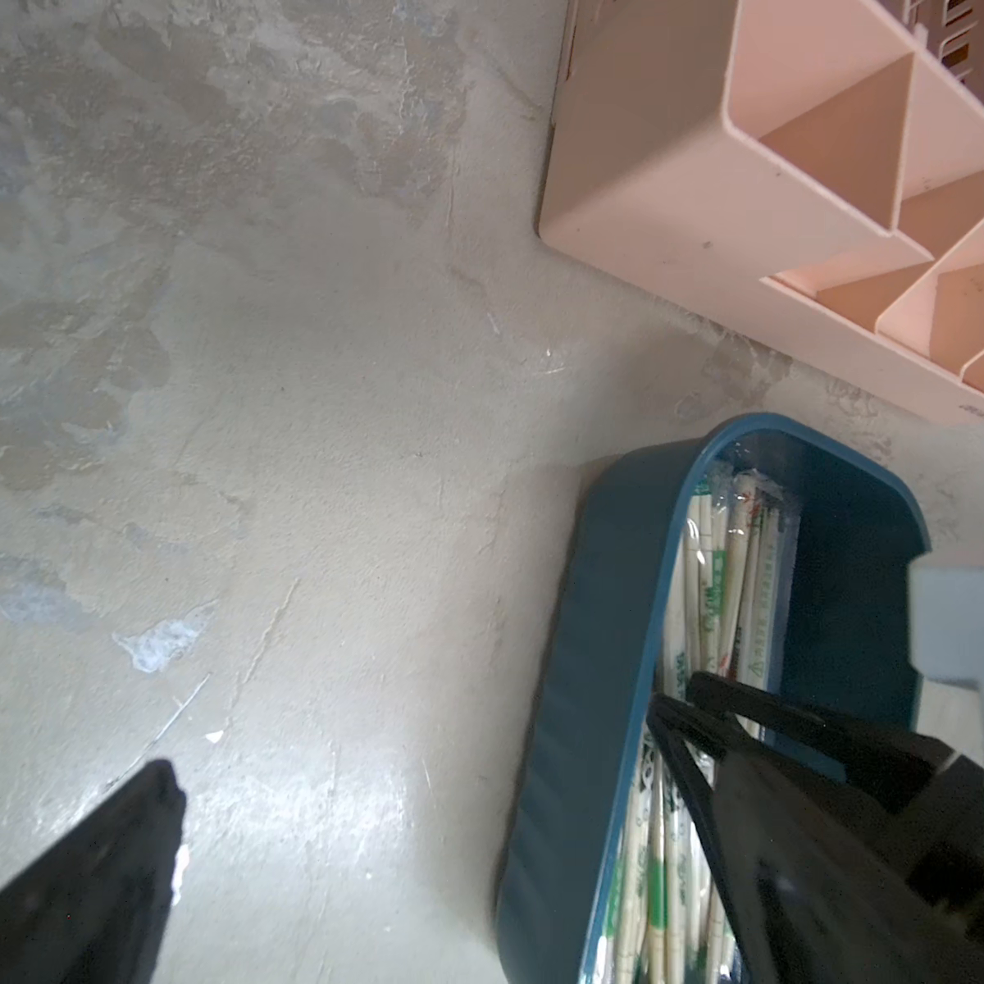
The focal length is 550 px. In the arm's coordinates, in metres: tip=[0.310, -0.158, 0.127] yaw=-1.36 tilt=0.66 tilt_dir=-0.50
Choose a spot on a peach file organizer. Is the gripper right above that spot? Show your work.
Peach file organizer: pixel (787, 175)
Spot straight below the gripper: (318, 637)
Offset right in the picture ≈ 0.109 m
Offset up in the picture ≈ 0.132 m
Picture right, in the arm's axes = (cos(yaw), sin(yaw)) = (cos(-1.36), sin(-1.36)) = (0.209, -0.978)
Picture up, in the arm's axes = (-sin(yaw), cos(yaw)) = (0.978, 0.209)
Move = offset right × picture right + offset up × picture up = 0.109 × (0.209, -0.978) + 0.132 × (0.978, 0.209) = (0.152, -0.079) m
Goal = tip + move = (0.310, -0.158) + (0.152, -0.079) = (0.462, -0.237) m
Length of the move = √(0.152² + (-0.079)²) = 0.171 m
Lined up (within 0.02 m)? 0.171 ≥ 0.02, so no
